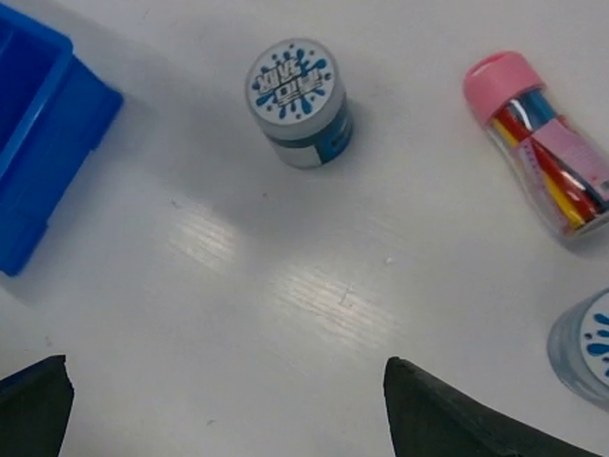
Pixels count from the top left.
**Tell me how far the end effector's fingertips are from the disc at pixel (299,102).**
about 10.1 in

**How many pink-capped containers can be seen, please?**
There is one pink-capped container.

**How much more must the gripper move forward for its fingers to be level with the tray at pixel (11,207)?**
about 10.2 in

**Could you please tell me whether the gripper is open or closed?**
The gripper is open.

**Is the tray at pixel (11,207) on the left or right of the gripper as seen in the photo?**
left

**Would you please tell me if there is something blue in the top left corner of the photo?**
Yes, there is a blue object in the top left corner.

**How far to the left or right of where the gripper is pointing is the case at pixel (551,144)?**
right by 7.4 in

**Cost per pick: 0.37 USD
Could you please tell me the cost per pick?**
The cost per pick is 0.37 USD.

